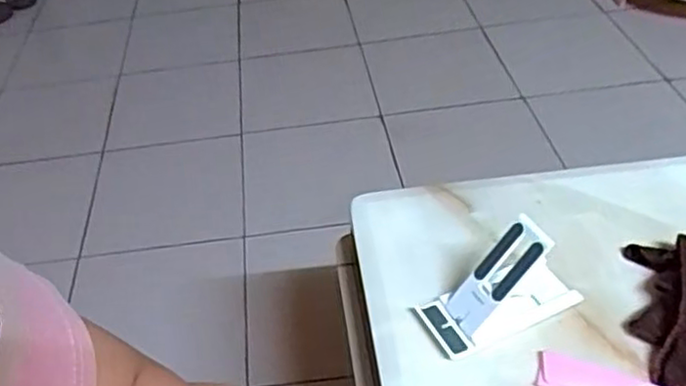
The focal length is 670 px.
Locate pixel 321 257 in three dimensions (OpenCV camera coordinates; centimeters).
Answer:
(-3.7, 10.5, 112.3)

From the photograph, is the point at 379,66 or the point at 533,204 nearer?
the point at 533,204

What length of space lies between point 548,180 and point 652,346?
0.609 ft

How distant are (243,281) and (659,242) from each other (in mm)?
720

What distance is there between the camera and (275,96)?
1638 millimetres

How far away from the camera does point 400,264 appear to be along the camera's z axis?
22.44 inches

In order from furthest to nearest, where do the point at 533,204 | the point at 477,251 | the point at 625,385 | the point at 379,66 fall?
the point at 379,66, the point at 533,204, the point at 477,251, the point at 625,385

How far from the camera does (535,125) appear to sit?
1497 mm

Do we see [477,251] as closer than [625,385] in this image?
No

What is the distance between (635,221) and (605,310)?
0.355ft

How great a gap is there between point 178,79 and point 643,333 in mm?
1249

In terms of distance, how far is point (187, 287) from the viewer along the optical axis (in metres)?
1.159

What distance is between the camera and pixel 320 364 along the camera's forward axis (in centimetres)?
98.2

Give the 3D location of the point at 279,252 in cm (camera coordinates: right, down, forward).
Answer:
(-10.8, 9.9, 113.7)

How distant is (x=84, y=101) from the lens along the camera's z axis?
152.4 centimetres

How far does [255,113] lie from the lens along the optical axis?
61.71 inches

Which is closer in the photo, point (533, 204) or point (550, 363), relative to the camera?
point (550, 363)

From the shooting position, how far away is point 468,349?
51.5 cm

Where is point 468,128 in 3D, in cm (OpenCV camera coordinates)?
(27.0, -14.3, 149.8)

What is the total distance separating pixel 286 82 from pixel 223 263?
65.5cm

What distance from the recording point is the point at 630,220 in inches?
23.93

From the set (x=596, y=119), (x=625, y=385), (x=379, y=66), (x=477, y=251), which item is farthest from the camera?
(x=379, y=66)

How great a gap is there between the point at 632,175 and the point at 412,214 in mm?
203
